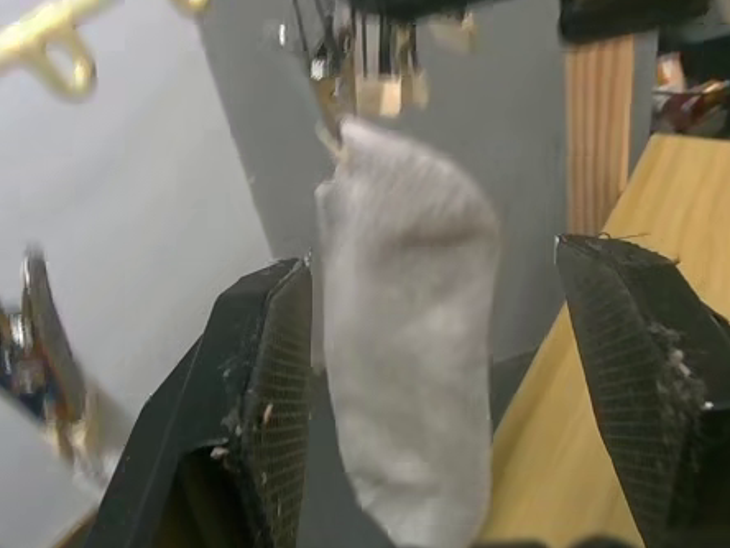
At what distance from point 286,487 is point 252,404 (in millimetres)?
17

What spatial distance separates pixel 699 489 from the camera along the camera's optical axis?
6.8 cm

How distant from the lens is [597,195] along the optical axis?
1.592 feet

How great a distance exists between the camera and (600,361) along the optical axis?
0.089 m

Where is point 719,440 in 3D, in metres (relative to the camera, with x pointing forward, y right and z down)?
(0.064, 0.036, 0.017)

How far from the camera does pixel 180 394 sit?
2.85 inches

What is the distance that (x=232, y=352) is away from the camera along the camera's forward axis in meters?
0.075

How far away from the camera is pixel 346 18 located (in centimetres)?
17.0

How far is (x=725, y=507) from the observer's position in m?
0.067

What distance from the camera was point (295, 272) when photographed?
96 millimetres

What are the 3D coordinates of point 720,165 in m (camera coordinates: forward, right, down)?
(0.505, 0.289, -0.088)

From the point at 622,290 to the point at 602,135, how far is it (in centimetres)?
41.2

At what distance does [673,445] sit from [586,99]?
1.376 ft

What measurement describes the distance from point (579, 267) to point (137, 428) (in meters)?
0.065

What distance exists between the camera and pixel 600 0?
14.5 cm

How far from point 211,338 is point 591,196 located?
457 millimetres

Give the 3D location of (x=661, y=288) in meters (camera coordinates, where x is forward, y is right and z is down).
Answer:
(0.078, 0.037, 0.002)
